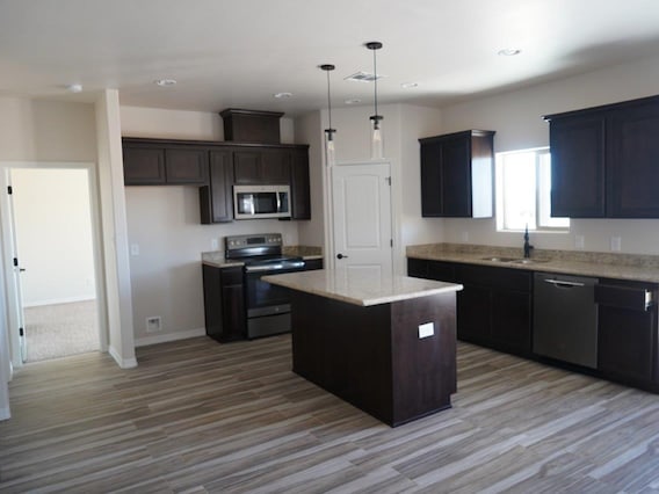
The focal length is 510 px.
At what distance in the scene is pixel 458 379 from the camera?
438 centimetres

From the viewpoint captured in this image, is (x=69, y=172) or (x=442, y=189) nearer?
(x=442, y=189)

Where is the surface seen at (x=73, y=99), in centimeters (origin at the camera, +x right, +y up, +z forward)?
(-262, 152, 531)

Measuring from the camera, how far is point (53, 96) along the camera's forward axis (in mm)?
5176

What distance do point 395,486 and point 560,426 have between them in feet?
4.49

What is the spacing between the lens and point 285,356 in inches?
207

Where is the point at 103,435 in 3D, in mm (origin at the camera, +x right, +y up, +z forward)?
(-1569, -1313, 3596)

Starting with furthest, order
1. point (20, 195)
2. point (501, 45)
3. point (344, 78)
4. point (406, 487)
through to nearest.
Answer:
point (20, 195) > point (344, 78) > point (501, 45) > point (406, 487)

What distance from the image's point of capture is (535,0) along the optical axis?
3.03 m

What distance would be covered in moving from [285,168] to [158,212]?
1638mm

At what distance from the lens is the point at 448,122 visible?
639 cm

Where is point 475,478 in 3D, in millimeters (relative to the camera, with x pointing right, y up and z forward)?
(810, -1286, 2813)

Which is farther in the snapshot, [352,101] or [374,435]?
[352,101]

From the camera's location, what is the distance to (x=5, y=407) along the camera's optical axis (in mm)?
3921

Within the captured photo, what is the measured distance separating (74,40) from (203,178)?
8.11ft

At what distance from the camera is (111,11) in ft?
10.0

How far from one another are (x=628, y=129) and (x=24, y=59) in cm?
480

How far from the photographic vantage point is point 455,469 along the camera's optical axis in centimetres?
293

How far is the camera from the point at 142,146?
5.60 meters

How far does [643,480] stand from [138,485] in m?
2.78

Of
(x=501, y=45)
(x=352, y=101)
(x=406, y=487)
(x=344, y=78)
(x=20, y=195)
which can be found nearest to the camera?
(x=406, y=487)

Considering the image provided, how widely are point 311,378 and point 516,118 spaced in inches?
138
